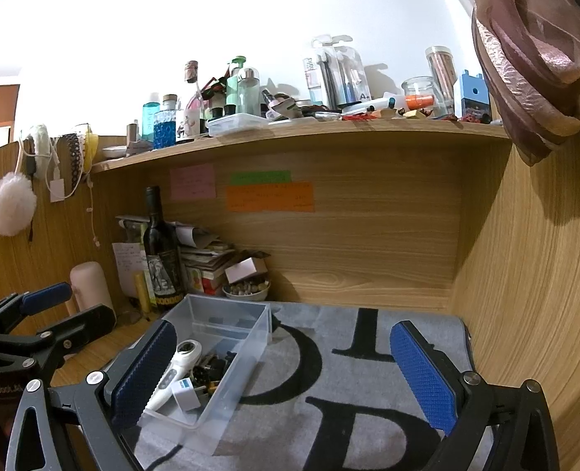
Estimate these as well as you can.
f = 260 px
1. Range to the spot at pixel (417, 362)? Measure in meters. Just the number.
0.081
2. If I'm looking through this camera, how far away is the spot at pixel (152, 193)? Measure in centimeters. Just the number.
44.5
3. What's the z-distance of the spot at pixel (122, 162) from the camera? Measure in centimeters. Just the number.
40.0
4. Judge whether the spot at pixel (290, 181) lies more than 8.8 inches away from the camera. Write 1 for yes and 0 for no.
1
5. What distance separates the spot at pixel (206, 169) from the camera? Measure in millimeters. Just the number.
595
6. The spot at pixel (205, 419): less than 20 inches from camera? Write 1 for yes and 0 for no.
1
